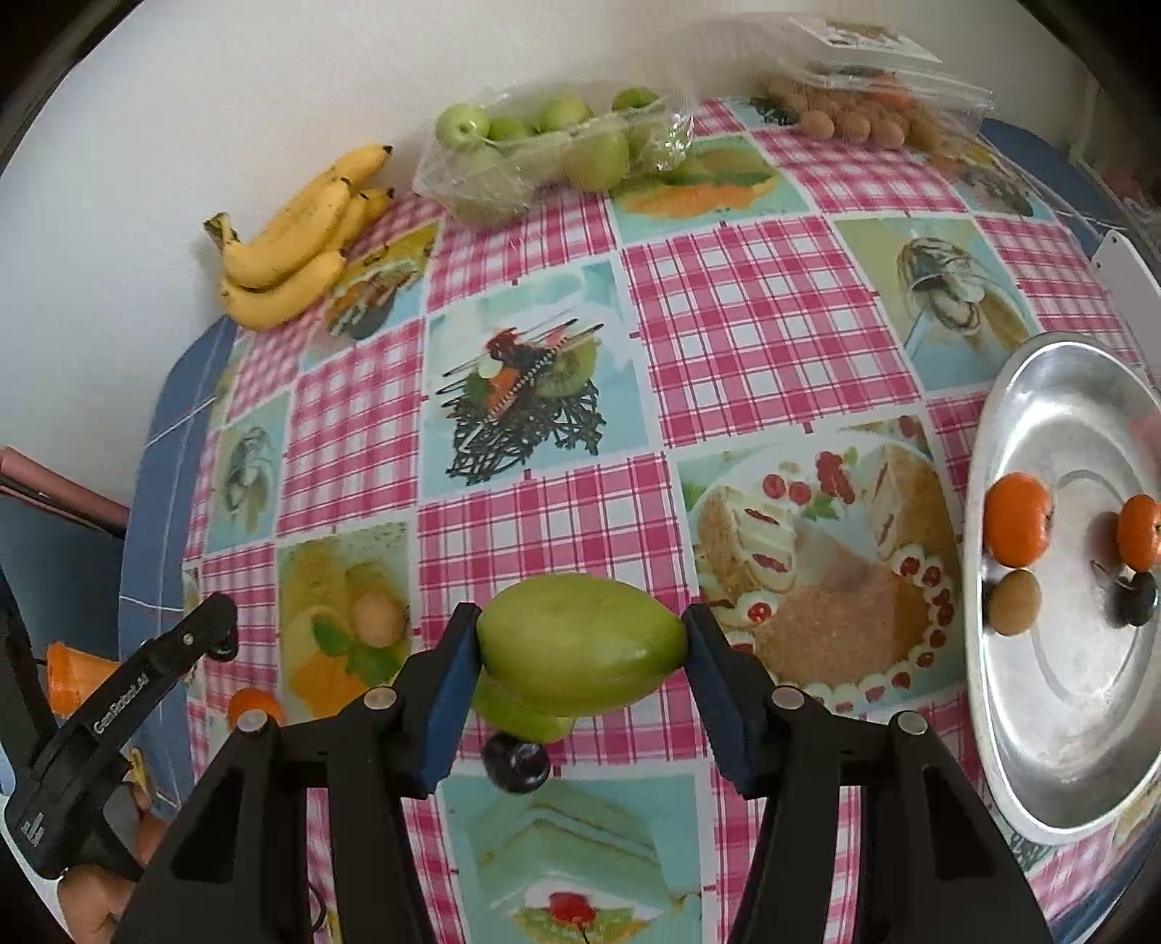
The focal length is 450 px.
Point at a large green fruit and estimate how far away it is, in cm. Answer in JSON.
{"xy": [570, 643], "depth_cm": 9.8}
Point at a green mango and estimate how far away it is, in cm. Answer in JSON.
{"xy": [542, 725], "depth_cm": 13.9}
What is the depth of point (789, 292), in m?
0.183
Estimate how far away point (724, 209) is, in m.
0.206
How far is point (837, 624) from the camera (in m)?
0.142
